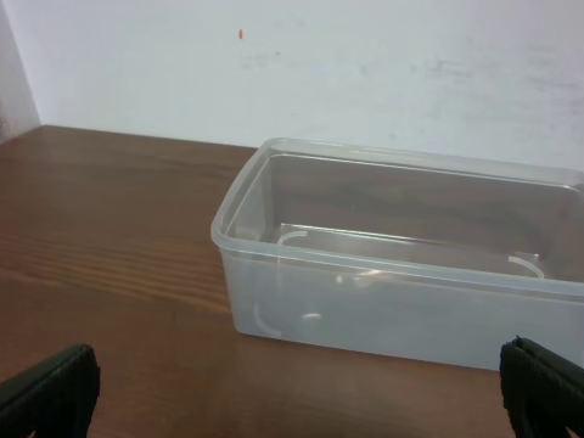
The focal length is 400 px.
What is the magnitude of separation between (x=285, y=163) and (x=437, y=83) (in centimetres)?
26.8

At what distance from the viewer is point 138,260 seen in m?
0.390

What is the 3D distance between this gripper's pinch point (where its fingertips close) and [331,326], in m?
0.199

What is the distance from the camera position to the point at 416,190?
0.394 meters

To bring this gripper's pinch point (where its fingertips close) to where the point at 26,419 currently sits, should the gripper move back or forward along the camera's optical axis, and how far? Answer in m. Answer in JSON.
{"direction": "back", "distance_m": 0.021}

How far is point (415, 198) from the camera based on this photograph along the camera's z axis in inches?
15.75

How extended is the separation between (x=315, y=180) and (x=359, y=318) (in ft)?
0.554

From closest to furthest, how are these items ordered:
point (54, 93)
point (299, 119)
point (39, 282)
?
point (39, 282)
point (299, 119)
point (54, 93)

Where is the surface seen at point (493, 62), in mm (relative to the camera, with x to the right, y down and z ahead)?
(256, -199, 487)

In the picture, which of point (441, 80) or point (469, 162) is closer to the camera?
point (469, 162)

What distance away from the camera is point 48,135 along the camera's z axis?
651 mm

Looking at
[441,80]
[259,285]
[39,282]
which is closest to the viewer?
[259,285]

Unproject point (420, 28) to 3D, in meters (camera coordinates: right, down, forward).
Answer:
(0.160, -0.237, 0.482)

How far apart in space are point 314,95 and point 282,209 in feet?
0.705

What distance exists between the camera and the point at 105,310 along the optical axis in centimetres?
33.4

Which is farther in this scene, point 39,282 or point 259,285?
point 39,282

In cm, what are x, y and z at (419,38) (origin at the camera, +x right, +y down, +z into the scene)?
(16.1, -22.8, 48.8)

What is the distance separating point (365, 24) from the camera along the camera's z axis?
492mm

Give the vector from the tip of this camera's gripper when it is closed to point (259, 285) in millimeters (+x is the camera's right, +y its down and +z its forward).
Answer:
(-26, 11, 176)

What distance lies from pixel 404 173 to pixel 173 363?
26.5 centimetres

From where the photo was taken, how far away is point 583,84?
482 mm

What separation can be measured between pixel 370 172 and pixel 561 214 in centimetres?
18.9

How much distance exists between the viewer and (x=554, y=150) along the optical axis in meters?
0.534

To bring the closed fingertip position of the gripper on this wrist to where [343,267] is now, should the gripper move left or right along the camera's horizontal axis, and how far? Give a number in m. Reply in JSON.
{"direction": "right", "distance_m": 0.028}

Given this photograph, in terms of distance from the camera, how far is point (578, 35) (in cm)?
45.4

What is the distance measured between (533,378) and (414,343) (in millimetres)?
218

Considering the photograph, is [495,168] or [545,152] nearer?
[495,168]
